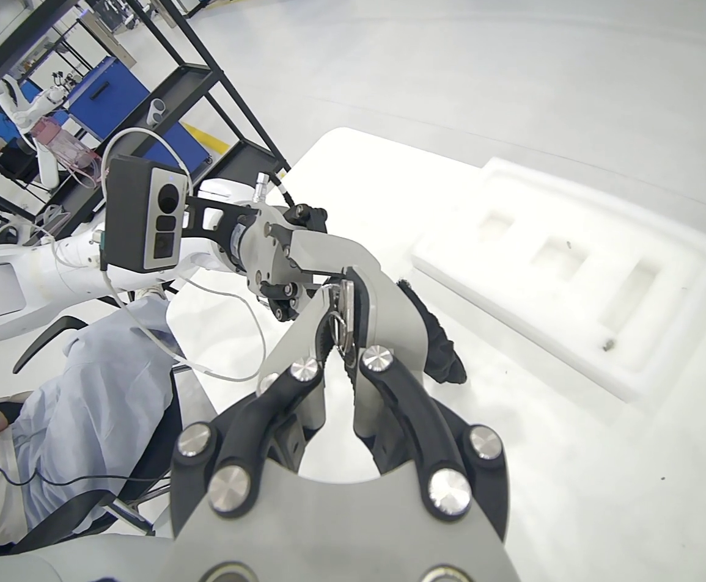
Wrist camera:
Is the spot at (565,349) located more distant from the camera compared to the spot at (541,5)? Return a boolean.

false

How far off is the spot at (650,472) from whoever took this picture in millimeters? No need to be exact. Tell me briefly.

About 267 mm.

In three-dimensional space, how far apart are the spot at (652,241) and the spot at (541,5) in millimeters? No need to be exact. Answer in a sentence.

It comes to 2182 mm.

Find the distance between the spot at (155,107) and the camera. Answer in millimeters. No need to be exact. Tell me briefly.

Roughly 841 mm.

